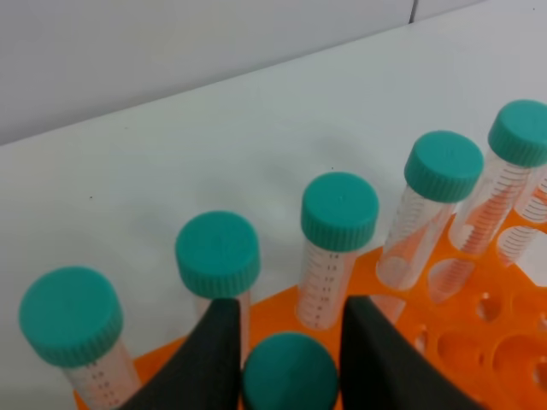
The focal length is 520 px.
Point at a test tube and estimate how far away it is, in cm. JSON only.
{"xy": [291, 372], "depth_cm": 10.1}
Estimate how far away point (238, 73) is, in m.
0.394
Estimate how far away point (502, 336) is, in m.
0.205
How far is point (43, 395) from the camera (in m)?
0.219
